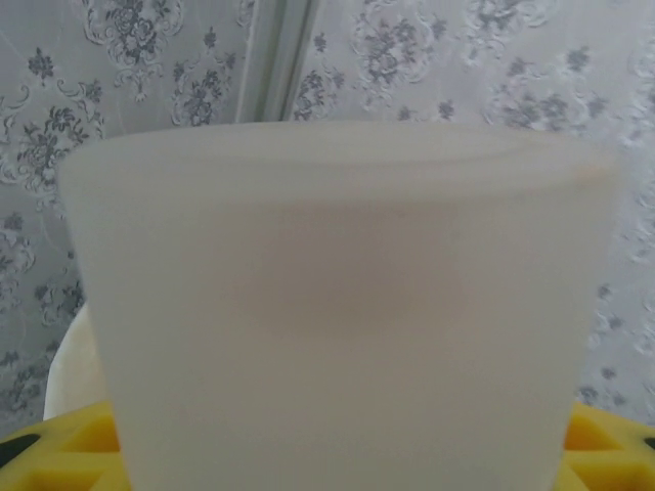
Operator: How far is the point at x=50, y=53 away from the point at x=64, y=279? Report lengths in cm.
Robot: 15.6
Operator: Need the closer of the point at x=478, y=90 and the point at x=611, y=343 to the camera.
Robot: point at x=478, y=90
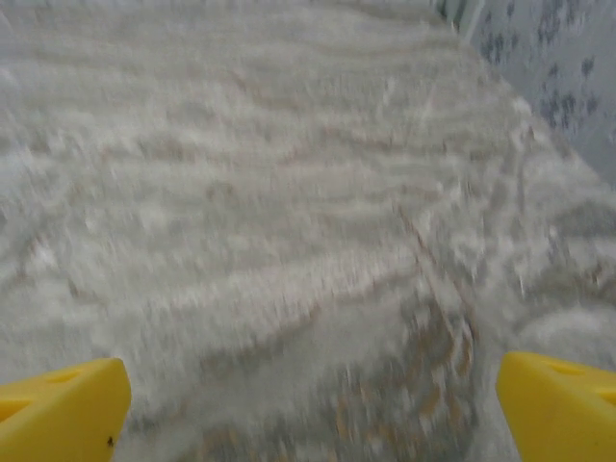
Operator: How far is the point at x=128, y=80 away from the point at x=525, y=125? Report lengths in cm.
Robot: 28.3
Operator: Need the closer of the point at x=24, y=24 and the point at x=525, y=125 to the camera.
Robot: point at x=525, y=125
